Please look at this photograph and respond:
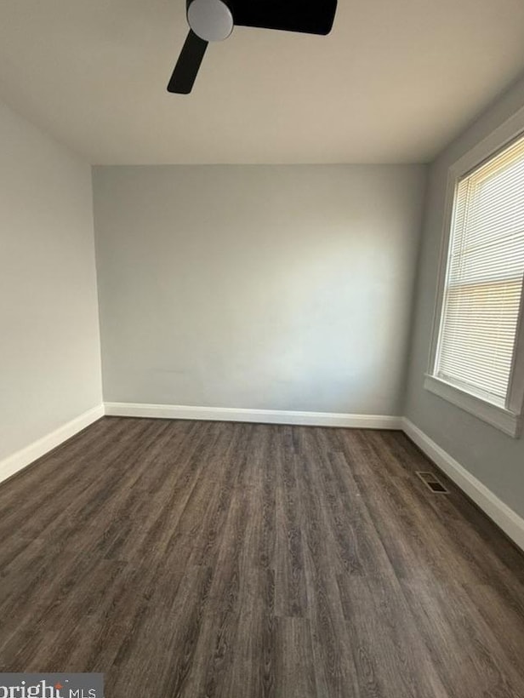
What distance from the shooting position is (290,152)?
9.18 feet

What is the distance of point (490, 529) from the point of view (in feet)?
6.11

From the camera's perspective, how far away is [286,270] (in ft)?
10.4

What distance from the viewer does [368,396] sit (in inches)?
130

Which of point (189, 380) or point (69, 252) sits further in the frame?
point (189, 380)

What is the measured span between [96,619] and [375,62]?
9.83ft

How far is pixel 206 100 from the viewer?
2058mm

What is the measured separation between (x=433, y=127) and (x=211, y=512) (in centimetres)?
317

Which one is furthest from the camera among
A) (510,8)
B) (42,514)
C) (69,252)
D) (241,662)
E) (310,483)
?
(69,252)

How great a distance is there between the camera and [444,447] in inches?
99.4

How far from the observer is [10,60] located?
1.73 meters

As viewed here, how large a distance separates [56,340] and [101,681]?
8.00 feet

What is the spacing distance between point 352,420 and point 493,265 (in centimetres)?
191

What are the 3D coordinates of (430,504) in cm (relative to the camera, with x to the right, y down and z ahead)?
(113, 105, 210)

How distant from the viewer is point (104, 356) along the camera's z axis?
342cm

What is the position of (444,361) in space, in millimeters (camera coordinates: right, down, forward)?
(1546, 106, 2646)

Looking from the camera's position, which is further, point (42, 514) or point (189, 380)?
point (189, 380)

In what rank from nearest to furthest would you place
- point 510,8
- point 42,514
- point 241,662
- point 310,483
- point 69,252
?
point 241,662, point 510,8, point 42,514, point 310,483, point 69,252

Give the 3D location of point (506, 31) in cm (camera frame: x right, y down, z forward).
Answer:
(117, -153, 150)

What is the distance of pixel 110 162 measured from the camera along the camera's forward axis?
10.0ft

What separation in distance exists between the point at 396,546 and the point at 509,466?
83cm

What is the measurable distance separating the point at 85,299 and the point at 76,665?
284 cm
